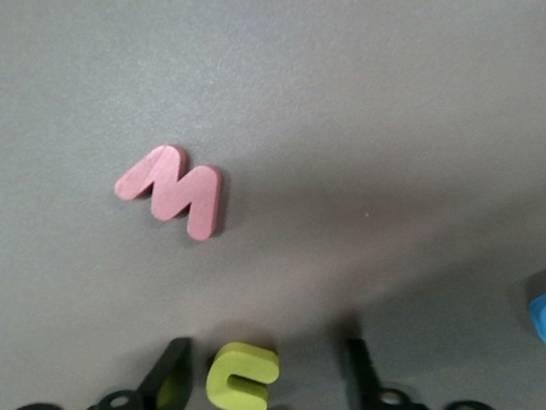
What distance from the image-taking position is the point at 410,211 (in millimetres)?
143

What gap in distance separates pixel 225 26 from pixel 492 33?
0.090 metres

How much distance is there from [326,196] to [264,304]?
0.045m

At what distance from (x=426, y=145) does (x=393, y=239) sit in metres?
0.035

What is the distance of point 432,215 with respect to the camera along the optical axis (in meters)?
0.143

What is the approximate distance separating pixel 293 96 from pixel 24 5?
0.307ft

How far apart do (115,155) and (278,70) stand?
0.207ft

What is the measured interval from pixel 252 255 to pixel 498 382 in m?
0.107

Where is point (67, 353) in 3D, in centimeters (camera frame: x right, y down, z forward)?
(-7.6, 5.5, 15.4)

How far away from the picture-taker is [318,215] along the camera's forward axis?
0.144 m

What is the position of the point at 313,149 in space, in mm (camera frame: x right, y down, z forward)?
(14, -19, 141)

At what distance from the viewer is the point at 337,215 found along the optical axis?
14.4cm

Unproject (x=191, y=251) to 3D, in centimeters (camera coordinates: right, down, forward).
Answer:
(-2.9, 1.6, 14.7)

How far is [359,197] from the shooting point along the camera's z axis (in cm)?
14.3

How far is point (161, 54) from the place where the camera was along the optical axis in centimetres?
13.8

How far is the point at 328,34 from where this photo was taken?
13.6 centimetres

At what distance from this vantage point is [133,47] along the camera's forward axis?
13.8 cm

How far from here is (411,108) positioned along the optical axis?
5.43 inches
